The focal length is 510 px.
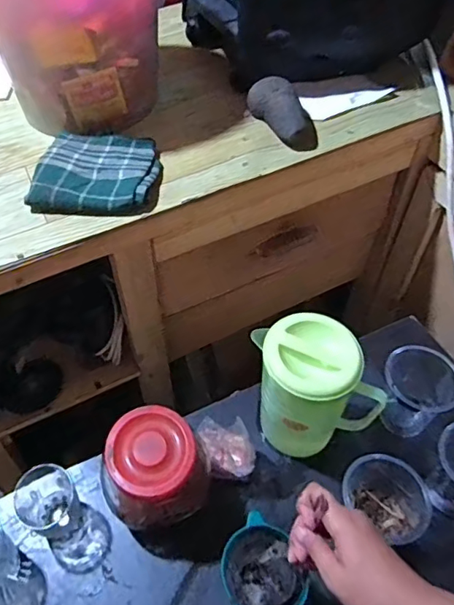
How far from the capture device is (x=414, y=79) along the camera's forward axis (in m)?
0.769

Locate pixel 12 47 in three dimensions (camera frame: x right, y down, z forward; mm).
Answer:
(-271, -323, 592)

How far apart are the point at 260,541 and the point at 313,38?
63.2 cm

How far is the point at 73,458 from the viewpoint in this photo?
99.8cm

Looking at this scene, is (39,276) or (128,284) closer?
(39,276)

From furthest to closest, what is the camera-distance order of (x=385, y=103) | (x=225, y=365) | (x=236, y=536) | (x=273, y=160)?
(x=225, y=365), (x=385, y=103), (x=273, y=160), (x=236, y=536)

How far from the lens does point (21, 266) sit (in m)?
0.565

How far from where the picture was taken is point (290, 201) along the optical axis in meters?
0.698

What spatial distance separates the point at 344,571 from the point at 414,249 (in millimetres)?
583

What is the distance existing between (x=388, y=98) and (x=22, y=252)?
552mm

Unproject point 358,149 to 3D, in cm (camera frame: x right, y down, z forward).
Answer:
(18.2, -21.5, 72.0)

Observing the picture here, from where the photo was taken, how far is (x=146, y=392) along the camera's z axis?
93.2 cm

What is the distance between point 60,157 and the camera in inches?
24.65

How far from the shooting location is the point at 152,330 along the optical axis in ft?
2.525

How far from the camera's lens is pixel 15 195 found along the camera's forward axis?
619 mm

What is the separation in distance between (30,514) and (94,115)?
52.9 cm

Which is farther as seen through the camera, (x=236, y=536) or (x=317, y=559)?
(x=236, y=536)

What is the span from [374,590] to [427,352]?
339 mm

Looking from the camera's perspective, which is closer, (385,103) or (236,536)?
(236,536)

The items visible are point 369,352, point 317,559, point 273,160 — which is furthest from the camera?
point 369,352

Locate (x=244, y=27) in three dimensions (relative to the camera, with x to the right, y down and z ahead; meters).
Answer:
(0.025, -0.381, 0.677)

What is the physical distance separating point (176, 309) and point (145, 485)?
273 mm

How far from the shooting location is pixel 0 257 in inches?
21.79
